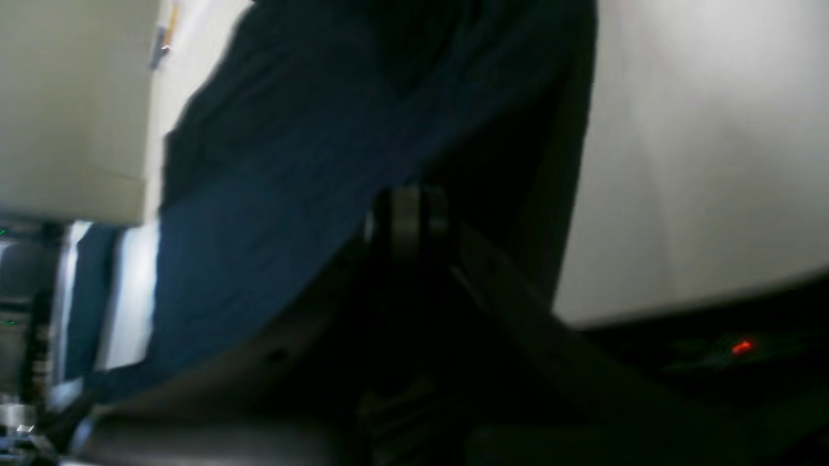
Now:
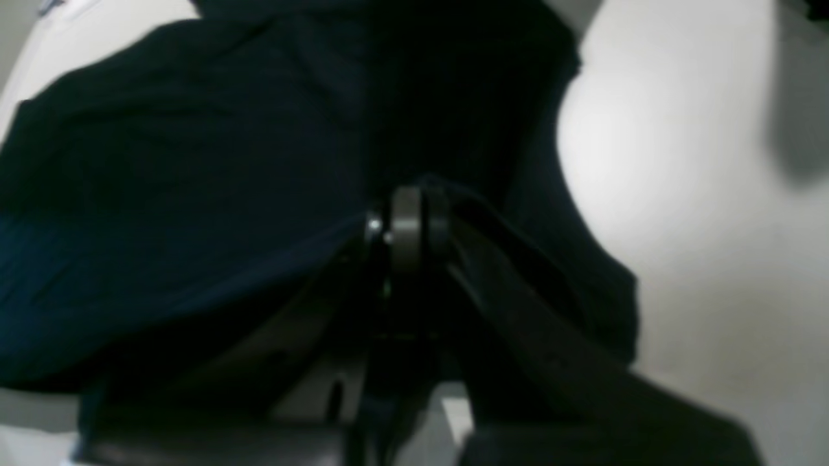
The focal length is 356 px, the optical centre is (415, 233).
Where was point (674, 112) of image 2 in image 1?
out of view
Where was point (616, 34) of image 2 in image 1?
out of view
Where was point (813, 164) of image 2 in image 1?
out of view
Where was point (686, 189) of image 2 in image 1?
out of view
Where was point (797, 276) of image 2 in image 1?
out of view
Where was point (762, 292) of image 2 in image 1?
out of view
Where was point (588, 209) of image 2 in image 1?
out of view
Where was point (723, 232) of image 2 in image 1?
out of view
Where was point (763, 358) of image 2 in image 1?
out of view
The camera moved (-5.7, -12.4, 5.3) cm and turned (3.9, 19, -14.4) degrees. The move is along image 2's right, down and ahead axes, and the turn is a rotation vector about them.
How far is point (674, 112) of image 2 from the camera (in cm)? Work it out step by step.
Same point in image 1: out of view, so can't triangulate
Depth by eye ≈ 18.7 cm
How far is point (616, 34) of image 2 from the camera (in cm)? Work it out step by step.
Same point in image 1: out of view, so can't triangulate
Depth by eye ≈ 21.1 cm
